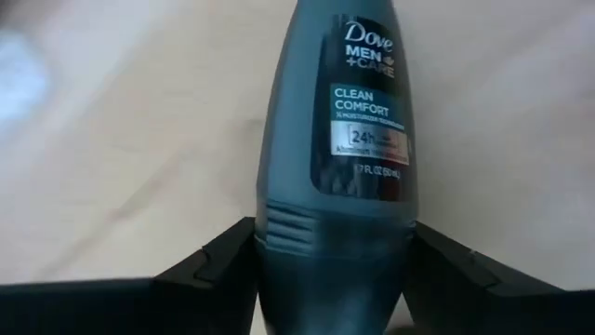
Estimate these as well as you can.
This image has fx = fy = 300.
How much more distant than the Dove deodorant bottle near (335,186) is pixel (146,168)? 0.059 m
In this picture, how far from the camera is pixel (280,164)? 0.082 m
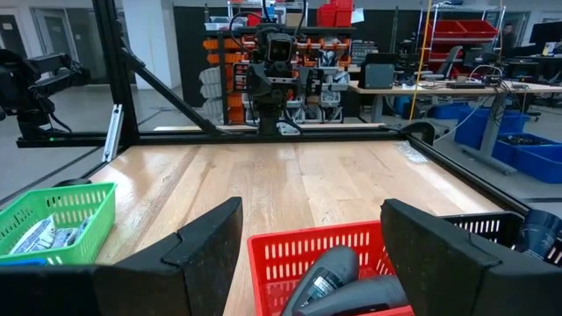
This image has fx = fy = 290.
How much more distant than the grey mini bottles near (332,269) is pixel (513,159)? 2.341 m
In this picture, how far from the camera is pixel (266,291)? 0.286 m
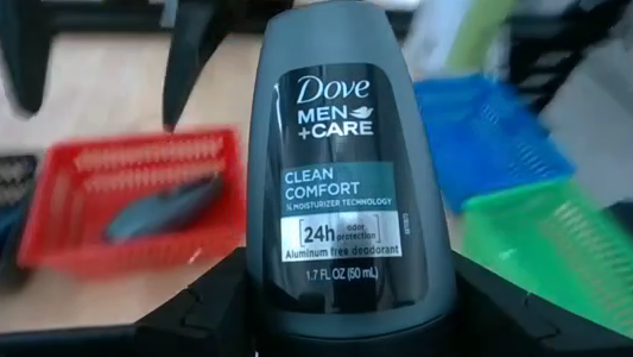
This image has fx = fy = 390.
How much more distant than the dark blue-grey mini bottle near (352,175) is pixel (531,14)? 0.599 m
In this picture, how far from the camera is pixel (384,185)? 0.082 m
